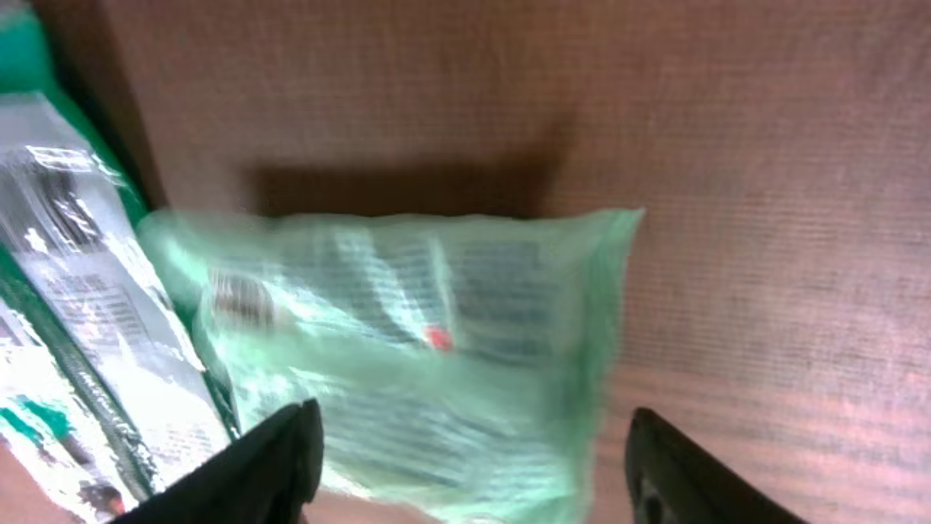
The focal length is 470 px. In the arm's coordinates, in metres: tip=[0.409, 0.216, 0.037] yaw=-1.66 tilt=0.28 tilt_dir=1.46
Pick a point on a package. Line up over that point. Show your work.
Package: pixel (428, 320)
Where the gripper would land: (494, 349)
Offset right in the image: about -0.017 m
Offset up in the image: about 0.007 m
Image right, in the arm's axes = (cos(yaw), sin(yaw)) = (cos(-1.66), sin(-1.66)) = (-0.089, -0.996)
Image up, in the arm's axes = (-sin(yaw), cos(yaw)) = (0.996, -0.089)
Move = offset right * image right + offset up * image up = -0.017 * (-0.089, -0.996) + 0.007 * (0.996, -0.089) = (0.008, 0.016) m
Target = tip + move = (0.409, 0.216) + (0.008, 0.016) = (0.417, 0.232) m
Length of the move = sqrt(0.008^2 + 0.016^2) = 0.018 m
Lined up before the move (within 0.02 m)? 0.018 < 0.02, so yes
